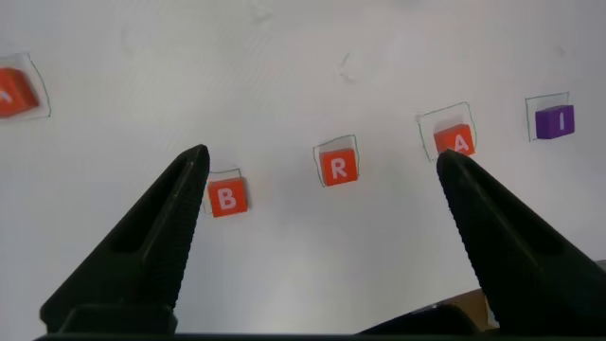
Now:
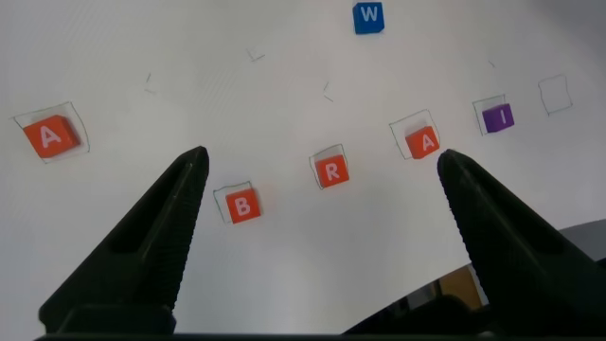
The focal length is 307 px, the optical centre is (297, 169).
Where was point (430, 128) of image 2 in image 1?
[466, 127]
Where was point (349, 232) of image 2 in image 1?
[351, 239]
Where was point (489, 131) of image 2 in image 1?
[539, 137]
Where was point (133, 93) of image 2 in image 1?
[105, 49]
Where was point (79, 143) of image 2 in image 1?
[37, 104]
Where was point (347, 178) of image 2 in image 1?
[355, 177]
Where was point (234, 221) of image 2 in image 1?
[215, 214]
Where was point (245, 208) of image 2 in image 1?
[230, 201]
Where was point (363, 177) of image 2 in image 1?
[375, 177]
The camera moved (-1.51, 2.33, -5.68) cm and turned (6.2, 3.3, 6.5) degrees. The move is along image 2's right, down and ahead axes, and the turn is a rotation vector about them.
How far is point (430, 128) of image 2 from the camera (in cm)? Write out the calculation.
Match in image 1: (466, 127)
Lens distortion: small
Without the rotation = (466, 127) rotated by (-6.2, -3.3, -6.5) degrees = (438, 144)
Shift in y = 144 - 128 = 16 px
Pixels from centre = 144 - 169 = -25 px
Depth = (focal length · move down - pixels from centre · move ahead) / shift = (307 · 2.33 - (-25) · (-5.68)) / 16 = (715.31 - 142) / 16 = 573.31 / 16 = 35.8 cm
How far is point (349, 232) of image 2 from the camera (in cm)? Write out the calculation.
Match in image 1: (351, 239)
Lens distortion: small
Without the rotation = (351, 239) rotated by (-6.2, -3.3, -6.5) degrees = (344, 268)
Shift in y = 268 - 232 = 36 px
Pixels from centre = 268 - 169 = 99 px
Depth = (focal length · move down - pixels from centre · move ahead) / shift = (307 · 2.33 - 99 · (-5.68)) / 36 = (715.31 - (-562.32)) / 36 = 1277.63 / 36 = 35.5 cm
